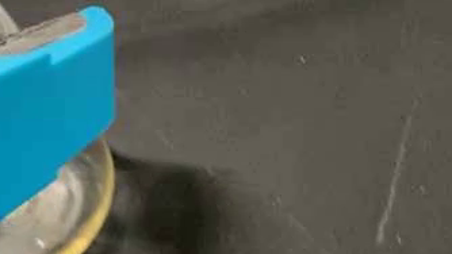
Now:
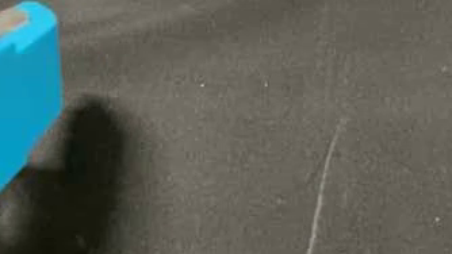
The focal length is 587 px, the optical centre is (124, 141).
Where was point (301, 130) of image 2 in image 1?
[387, 94]
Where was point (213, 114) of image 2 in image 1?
[312, 81]
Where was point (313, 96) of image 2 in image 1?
[397, 68]
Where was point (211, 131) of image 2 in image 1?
[311, 95]
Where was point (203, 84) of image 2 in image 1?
[303, 58]
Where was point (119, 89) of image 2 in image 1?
[232, 62]
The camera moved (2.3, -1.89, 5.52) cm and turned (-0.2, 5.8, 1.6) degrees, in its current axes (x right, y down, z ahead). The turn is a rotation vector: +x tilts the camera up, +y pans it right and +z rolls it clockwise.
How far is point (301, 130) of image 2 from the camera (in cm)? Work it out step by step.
In image 1: (387, 94)
Lens distortion: small
Corrected for the turn = (387, 94) rotated by (0.2, -5.8, -1.6) degrees = (317, 88)
Parallax in y = 88 - 130 = -42 px
Pixels from centre = 88 - 141 = -53 px
Depth = (focal length × move down - pixels from centre × move ahead) / parallax = (587 × (-1.89) - (-53) × 5.52) / (-42) = (-1109.43 - (-292.56)) / (-42) = -816.87 / (-42) = 19.4 cm
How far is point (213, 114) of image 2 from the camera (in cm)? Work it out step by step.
In image 1: (312, 81)
Lens distortion: small
Corrected for the turn = (312, 81) rotated by (0.2, -5.8, -1.6) degrees = (247, 76)
Parallax in y = 76 - 114 = -38 px
Pixels from centre = 76 - 141 = -65 px
Depth = (focal length × move down - pixels from centre × move ahead) / parallax = (587 × (-1.89) - (-65) × 5.52) / (-38) = (-1109.43 - (-358.8)) / (-38) = -750.63 / (-38) = 19.8 cm
